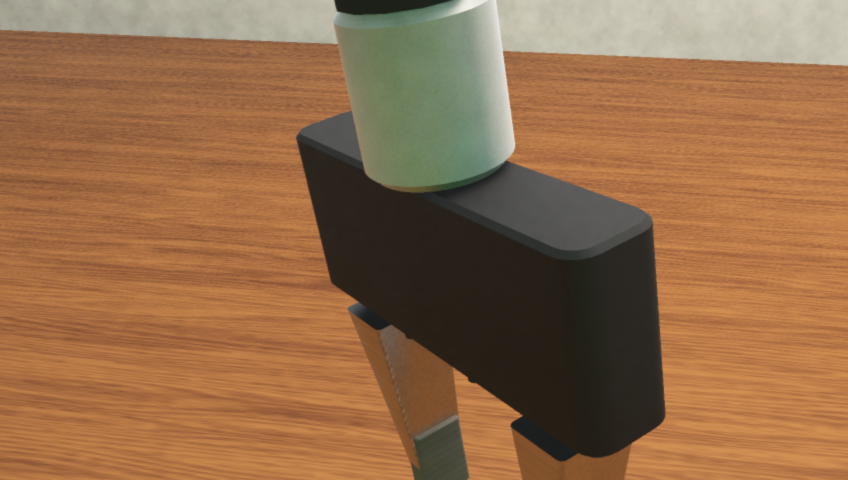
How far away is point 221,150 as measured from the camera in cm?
173.6

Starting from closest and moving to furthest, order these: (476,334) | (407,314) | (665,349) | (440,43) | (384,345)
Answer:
(440,43) → (476,334) → (407,314) → (384,345) → (665,349)

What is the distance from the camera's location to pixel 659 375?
22.7cm

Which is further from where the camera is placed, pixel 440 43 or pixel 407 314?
pixel 407 314

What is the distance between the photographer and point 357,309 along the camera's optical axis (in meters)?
0.326

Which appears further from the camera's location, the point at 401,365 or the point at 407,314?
the point at 401,365

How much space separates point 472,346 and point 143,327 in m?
0.972

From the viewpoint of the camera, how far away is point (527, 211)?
225mm

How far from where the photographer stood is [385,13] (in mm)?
223

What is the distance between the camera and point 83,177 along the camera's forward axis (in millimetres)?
1611

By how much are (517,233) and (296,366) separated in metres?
0.889

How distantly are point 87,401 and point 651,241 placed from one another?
0.919 metres

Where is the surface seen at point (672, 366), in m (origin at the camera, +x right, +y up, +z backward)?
(0.286, -0.146, -1.077)

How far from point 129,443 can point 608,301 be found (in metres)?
0.835

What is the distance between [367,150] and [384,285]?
0.189ft

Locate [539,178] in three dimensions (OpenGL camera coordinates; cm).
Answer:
(3.0, 1.6, -24.1)

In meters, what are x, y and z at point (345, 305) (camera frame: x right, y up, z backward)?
(-0.101, -0.084, -1.205)

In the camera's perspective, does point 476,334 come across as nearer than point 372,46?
No

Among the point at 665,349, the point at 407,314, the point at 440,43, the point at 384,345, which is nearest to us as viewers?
the point at 440,43

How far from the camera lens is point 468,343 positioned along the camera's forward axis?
0.840ft

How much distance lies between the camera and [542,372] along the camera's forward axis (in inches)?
8.97

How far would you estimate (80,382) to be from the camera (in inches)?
41.18

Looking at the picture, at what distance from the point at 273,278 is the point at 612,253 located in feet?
3.600
